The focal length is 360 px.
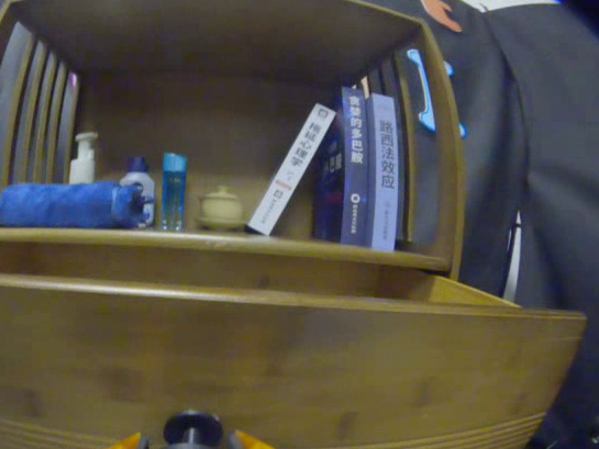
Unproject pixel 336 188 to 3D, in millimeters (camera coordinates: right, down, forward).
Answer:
(57, -63, 535)

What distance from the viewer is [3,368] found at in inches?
4.03

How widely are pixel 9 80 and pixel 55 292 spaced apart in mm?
789

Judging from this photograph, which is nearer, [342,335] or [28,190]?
[342,335]

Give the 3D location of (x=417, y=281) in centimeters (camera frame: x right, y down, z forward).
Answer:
(13.7, 6.6, 39.6)

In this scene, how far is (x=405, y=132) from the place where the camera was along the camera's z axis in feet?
1.622

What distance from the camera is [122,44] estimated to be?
48.5 centimetres

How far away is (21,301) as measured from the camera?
10.7cm

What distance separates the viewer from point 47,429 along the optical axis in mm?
106

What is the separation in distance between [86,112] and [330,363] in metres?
0.694

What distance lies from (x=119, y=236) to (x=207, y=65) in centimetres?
49.1

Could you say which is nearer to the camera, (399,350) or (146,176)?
(399,350)

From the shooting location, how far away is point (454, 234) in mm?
384

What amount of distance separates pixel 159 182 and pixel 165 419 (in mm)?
573

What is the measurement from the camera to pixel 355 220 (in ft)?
1.647

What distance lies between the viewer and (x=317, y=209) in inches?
25.78

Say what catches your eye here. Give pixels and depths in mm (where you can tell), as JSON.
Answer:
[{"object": "small capped bottle", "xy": [137, 188]}, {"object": "small lidded pot", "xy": [221, 208], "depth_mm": 557}, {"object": "white pump bottle", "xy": [84, 158], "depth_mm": 517}, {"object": "rolled blue cloth", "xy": [69, 204], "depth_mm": 322}]

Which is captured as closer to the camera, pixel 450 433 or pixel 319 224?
pixel 450 433
